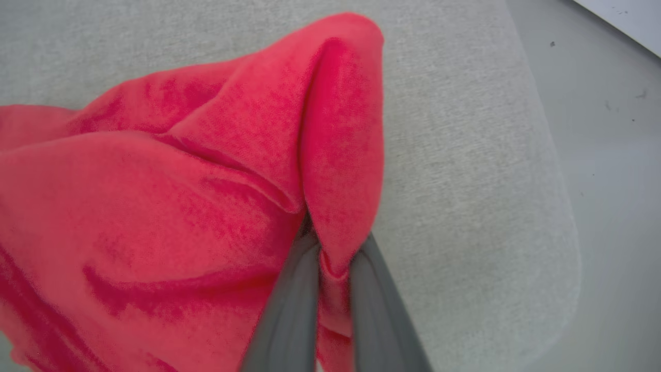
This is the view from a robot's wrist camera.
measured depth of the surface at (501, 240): 16 centimetres
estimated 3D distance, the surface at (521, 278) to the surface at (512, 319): 3 centimetres
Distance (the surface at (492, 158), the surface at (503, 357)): 13 centimetres
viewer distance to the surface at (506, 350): 15 centimetres
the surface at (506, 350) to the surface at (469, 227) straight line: 8 centimetres
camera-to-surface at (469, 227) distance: 16 centimetres
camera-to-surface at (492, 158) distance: 16 centimetres
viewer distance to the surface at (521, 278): 16 centimetres
